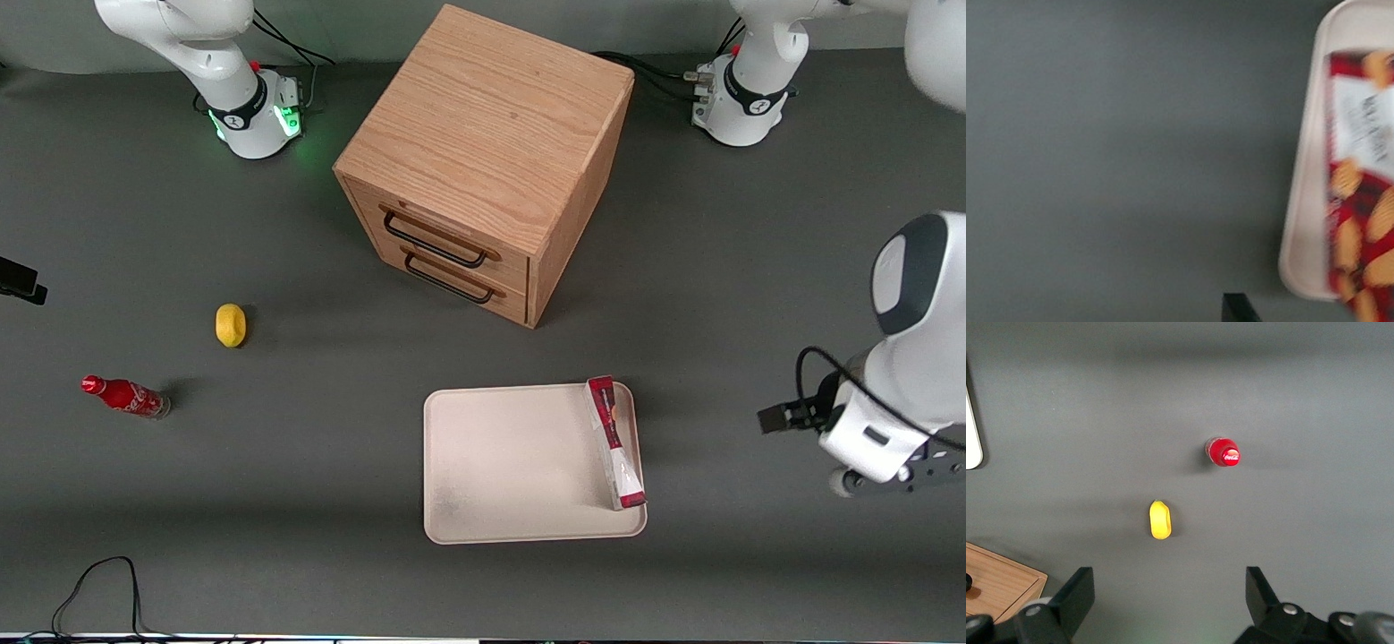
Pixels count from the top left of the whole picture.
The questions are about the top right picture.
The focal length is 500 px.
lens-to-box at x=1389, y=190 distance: 14.9 inches
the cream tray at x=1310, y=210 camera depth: 18.2 inches
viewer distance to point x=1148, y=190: 17.6 inches
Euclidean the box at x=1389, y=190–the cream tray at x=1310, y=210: 3.7 inches
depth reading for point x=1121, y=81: 16.7 inches
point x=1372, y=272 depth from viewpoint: 15.8 inches
